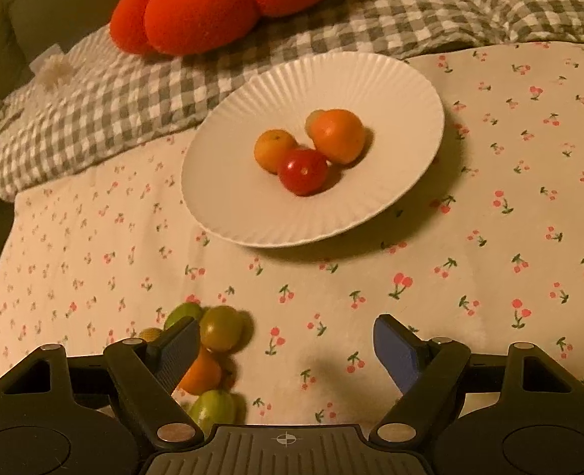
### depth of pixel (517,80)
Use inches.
10.7 in

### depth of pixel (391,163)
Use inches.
9.9 in

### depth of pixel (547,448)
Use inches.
1.8 in

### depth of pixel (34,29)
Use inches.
30.9 in

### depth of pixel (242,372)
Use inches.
9.1 in

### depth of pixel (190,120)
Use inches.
15.5 in

